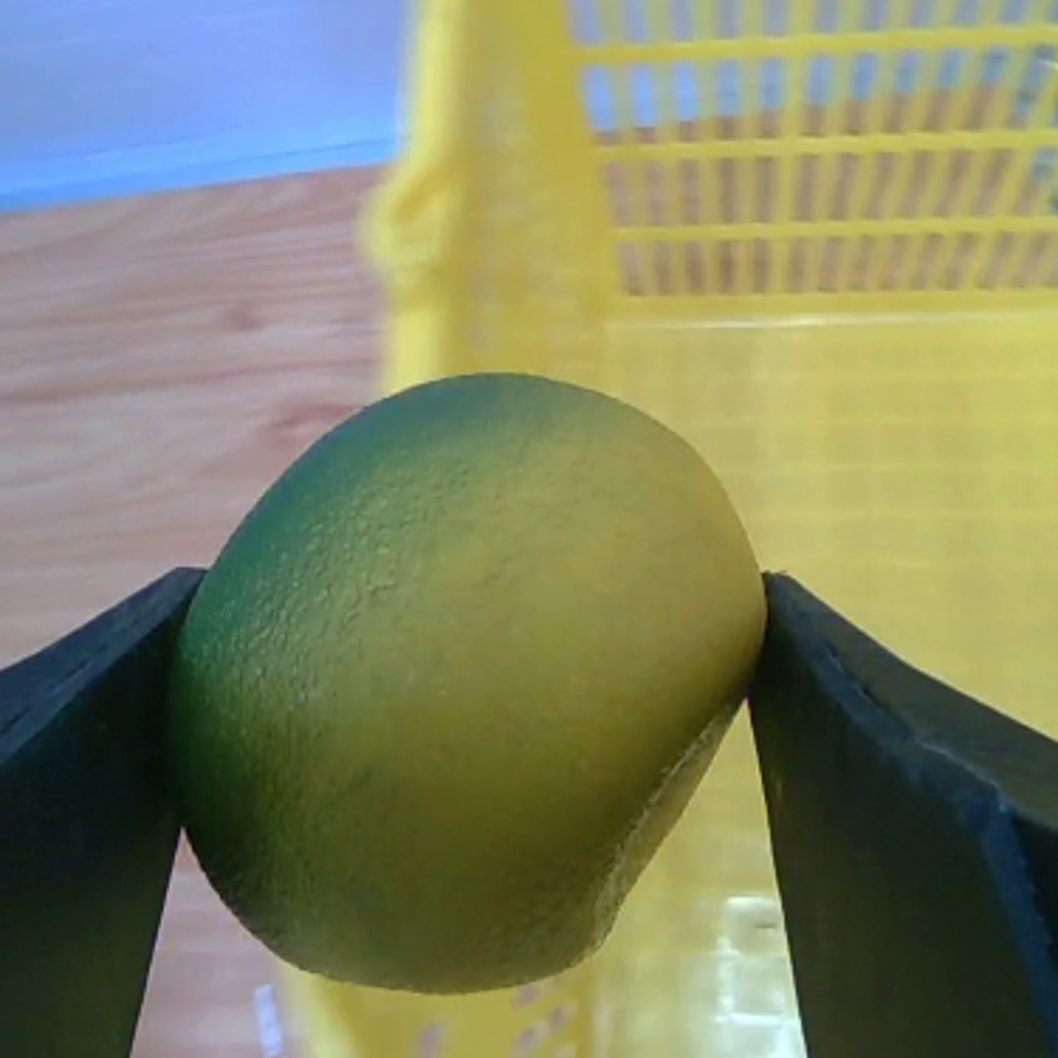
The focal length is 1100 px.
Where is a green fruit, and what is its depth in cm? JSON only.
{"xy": [469, 641], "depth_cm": 10.6}
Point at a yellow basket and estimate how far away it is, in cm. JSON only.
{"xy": [960, 148], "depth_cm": 42.6}
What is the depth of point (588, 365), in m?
0.482
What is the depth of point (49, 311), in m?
0.570
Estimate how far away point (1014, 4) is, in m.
0.357
